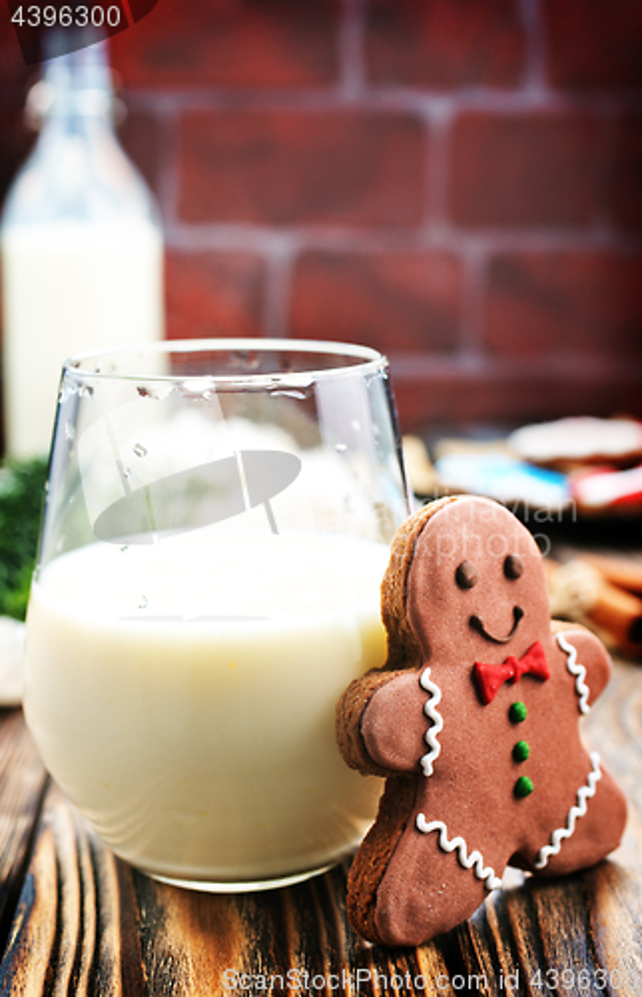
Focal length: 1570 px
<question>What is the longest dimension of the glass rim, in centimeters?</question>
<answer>7.1</answer>
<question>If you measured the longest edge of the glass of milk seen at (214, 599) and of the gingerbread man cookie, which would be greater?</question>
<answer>glass of milk</answer>
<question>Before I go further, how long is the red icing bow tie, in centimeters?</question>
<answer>1.5</answer>
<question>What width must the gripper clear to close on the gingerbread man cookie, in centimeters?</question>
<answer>5.3</answer>
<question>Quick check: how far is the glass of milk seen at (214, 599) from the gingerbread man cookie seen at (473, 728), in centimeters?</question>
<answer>5.9</answer>
